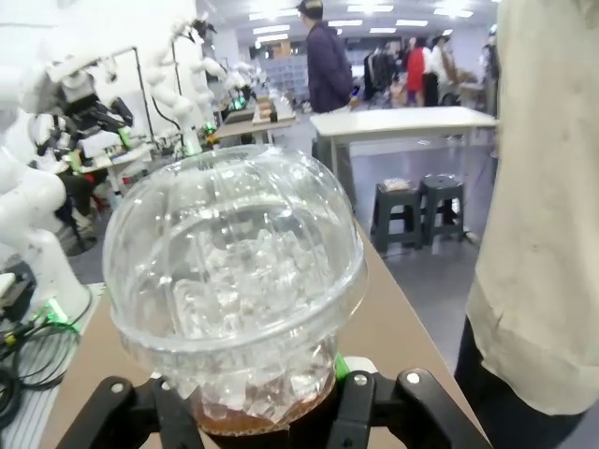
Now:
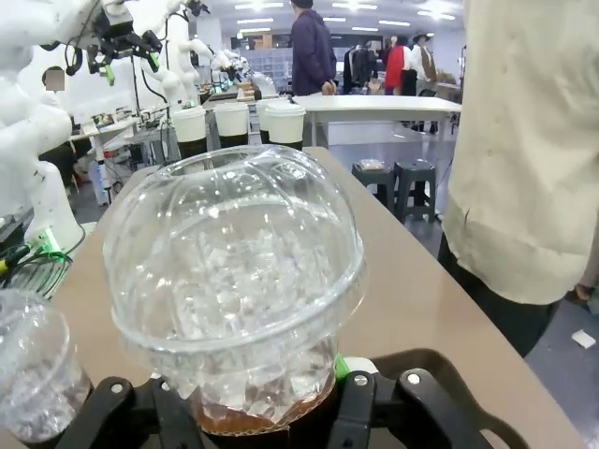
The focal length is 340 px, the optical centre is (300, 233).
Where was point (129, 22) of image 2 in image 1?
[90, 96]
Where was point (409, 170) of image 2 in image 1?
[435, 189]
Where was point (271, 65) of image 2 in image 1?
[292, 72]
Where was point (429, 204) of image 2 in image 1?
[457, 221]
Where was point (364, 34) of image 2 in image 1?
[382, 36]
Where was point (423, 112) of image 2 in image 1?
[446, 128]
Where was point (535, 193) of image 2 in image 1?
[577, 301]
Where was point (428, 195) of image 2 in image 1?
[456, 211]
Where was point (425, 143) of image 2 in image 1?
[451, 149]
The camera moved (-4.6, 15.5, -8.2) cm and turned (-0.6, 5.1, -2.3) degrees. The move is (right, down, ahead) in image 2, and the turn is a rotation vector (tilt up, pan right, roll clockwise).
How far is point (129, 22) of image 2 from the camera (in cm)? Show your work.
Same point in image 1: (90, 96)
Lens distortion: too large to triangulate
Depth by eye ≈ 49.6 cm
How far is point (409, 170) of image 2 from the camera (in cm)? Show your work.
Same point in image 1: (435, 189)
Lens distortion: too large to triangulate
Depth by eye ≈ 225.2 cm
